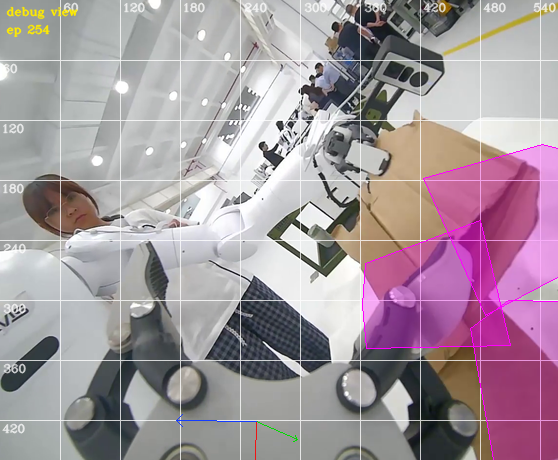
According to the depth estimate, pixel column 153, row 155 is 5.19 m from the camera.
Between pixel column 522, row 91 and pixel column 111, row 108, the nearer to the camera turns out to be pixel column 522, row 91.
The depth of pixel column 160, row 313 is 0.08 m.
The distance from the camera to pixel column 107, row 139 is 4.01 m.
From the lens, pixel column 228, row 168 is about 6.27 m away.
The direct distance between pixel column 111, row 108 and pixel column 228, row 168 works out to 2.95 m.
